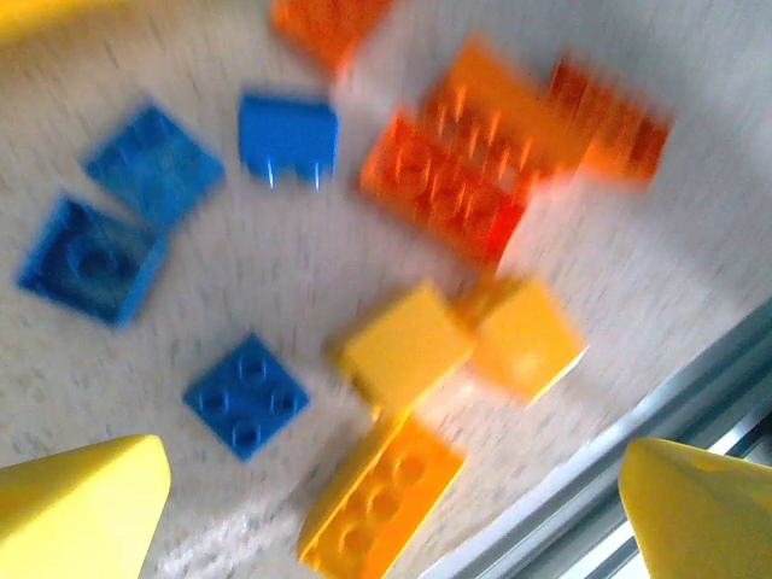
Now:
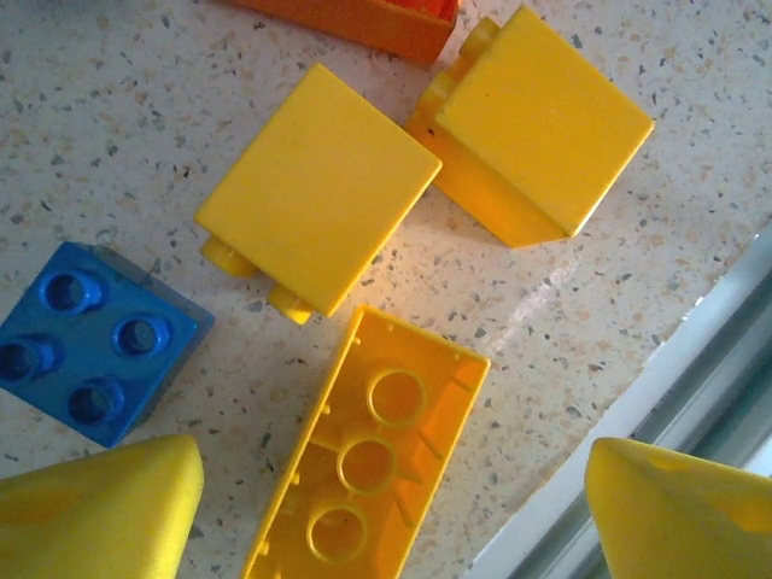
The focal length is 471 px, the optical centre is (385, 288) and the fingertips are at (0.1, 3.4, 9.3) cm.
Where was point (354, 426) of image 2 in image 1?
[380, 480]
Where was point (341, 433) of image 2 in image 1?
[373, 484]
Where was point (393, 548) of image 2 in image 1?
[386, 557]
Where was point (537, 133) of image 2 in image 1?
[526, 346]
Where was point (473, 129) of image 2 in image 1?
[496, 337]
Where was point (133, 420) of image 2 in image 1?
[260, 448]
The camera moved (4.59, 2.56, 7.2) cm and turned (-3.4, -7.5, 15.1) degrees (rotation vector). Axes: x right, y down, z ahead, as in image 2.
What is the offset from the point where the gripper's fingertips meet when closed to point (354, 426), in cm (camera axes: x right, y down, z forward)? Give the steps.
In image 1: (380, 480)
Lens distortion: small
Corrected for the turn = (380, 480) rotated by (3.4, 7.5, -15.1) degrees = (487, 438)
Disparity in x = 487 - 354 = 133 px
Pixels from centre = 487 - 385 = 102 px
Depth = (focal length * move right - pixels from centre * move ahead) / disparity = (471 * 4.59 - 102 * 7.2) / 133 = (2161.89 - 734.4) / 133 = 1427.49 / 133 = 10.7 cm
Right of the camera = (x - centre x) * depth / focal length = (354 - 385) * 10.7 / 471 = -0.7 cm
Down from the camera = (y - centre y) * depth / focal length = (426 - 288) * 10.7 / 471 = 3.1 cm
From the fingertips = (right, down, depth) - fingertips = (-0.7, 3.1, 10.7) - (0.1, 3.4, 9.3) = (-0.8, -0.3, 1.4) cm
Is that point where the fingertips would close? maybe
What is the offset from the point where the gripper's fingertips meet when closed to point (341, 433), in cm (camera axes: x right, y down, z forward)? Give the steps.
In image 1: (373, 484)
Lens distortion: small
Corrected for the turn = (373, 484) rotated by (3.4, 7.5, -15.1) degrees = (481, 443)
Disparity in x = 481 - 341 = 140 px
Pixels from centre = 481 - 385 = 96 px
Depth = (focal length * move right - pixels from centre * move ahead) / disparity = (471 * 4.59 - 96 * 7.2) / 140 = (2161.89 - 691.2) / 140 = 1470.69 / 140 = 10.5 cm
Right of the camera = (x - centre x) * depth / focal length = (341 - 385) * 10.5 / 471 = -1.0 cm
Down from the camera = (y - centre y) * depth / focal length = (433 - 288) * 10.5 / 471 = 3.2 cm
From the fingertips = (right, down, depth) - fingertips = (-1.0, 3.2, 10.5) - (0.1, 3.4, 9.3) = (-1.1, -0.2, 1.2) cm
Is that point where the fingertips would close? maybe
